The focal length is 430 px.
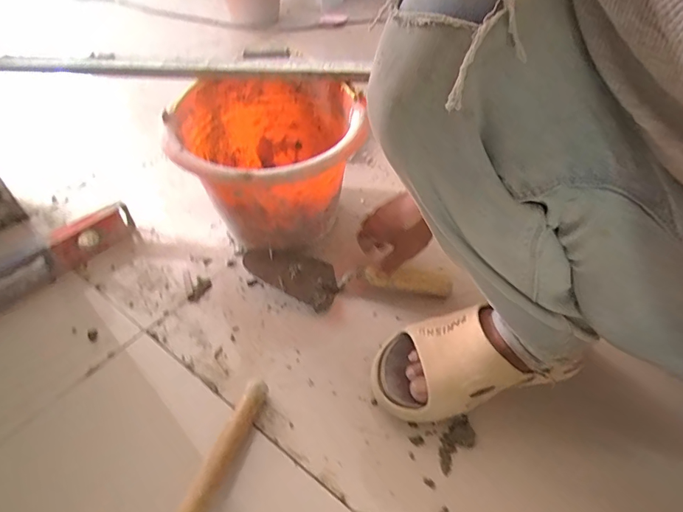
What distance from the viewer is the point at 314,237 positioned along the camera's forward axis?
662 millimetres

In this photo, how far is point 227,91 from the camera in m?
0.658

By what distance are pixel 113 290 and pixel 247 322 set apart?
0.657ft

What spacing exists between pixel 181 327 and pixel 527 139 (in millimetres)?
488

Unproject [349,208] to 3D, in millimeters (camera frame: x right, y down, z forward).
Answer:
(14, -79, 712)

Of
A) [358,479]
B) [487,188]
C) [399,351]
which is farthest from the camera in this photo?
[399,351]

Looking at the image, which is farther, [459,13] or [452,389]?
[452,389]

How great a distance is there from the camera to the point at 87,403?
53.8 centimetres

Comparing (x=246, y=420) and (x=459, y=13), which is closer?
(x=459, y=13)

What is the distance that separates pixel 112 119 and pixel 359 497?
83.8 centimetres

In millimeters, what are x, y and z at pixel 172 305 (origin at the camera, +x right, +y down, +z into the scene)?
(-232, 68, 591)

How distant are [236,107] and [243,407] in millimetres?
461

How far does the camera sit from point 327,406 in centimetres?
49.6

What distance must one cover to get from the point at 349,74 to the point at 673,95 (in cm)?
48.9

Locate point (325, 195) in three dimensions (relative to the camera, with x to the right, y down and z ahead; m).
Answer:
(-0.022, -0.082, 0.590)

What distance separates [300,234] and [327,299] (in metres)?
0.109

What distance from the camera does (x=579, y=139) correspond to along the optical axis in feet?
0.717

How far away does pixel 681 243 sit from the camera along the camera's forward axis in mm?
255

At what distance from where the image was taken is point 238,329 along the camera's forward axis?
0.567 metres

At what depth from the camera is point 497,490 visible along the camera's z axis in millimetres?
430

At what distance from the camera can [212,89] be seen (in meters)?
0.637

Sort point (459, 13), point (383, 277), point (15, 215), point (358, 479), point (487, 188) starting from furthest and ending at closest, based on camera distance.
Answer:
point (15, 215)
point (383, 277)
point (358, 479)
point (487, 188)
point (459, 13)
